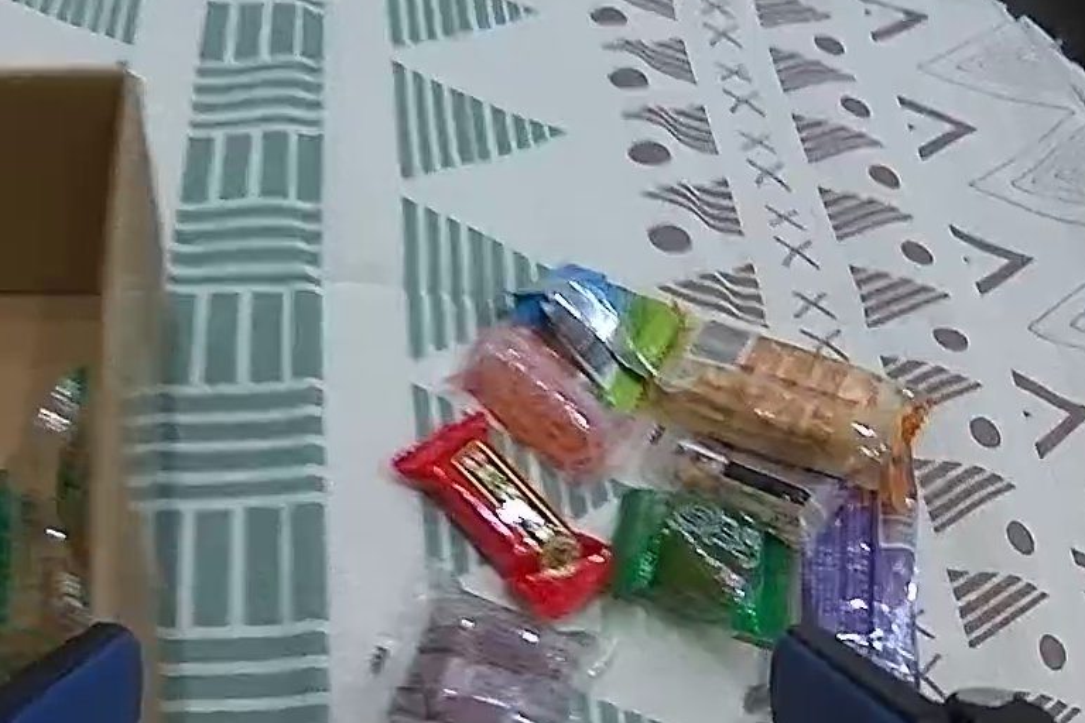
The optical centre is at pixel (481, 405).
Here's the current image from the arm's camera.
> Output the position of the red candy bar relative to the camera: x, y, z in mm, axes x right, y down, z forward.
30, 55, 316
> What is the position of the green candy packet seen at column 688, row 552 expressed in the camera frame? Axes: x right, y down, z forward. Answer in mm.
68, 49, 300
